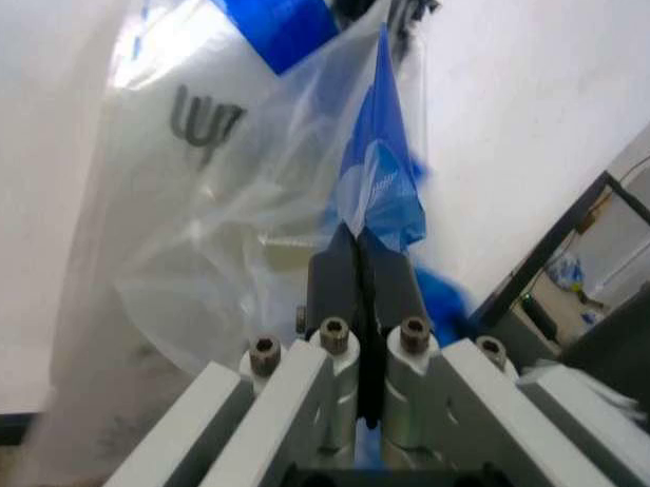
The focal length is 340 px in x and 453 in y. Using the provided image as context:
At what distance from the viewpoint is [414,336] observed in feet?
0.284

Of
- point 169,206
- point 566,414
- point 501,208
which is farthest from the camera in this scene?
point 501,208

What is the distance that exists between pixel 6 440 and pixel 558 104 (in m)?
0.771

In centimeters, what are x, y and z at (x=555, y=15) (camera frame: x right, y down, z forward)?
(23.6, -17.6, 34.9)

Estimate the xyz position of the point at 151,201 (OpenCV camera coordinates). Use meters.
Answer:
(-0.134, -0.024, 0.261)

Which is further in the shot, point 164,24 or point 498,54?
point 498,54

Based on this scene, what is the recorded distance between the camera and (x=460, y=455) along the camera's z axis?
2.88 inches

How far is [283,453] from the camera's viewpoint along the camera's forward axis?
6.2 cm

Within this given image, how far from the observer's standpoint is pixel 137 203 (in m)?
0.256

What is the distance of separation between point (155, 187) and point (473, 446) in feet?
0.828

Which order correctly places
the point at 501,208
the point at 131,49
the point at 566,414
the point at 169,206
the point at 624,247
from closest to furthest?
1. the point at 566,414
2. the point at 131,49
3. the point at 169,206
4. the point at 501,208
5. the point at 624,247

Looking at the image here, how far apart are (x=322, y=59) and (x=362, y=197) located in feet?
0.497

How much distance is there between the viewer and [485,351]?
0.276 ft

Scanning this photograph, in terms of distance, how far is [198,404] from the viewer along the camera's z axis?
0.070m

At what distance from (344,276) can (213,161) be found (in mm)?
192

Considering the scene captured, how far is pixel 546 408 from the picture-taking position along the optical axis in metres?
0.068

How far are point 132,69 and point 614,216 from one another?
3.125 m

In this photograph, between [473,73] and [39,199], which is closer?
[39,199]

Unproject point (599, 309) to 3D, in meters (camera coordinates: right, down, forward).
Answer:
(1.967, 0.354, 2.441)

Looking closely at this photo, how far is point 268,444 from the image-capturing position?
0.198ft

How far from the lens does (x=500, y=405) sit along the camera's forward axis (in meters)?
0.064

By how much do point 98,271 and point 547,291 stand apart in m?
2.538

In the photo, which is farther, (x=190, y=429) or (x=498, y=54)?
(x=498, y=54)
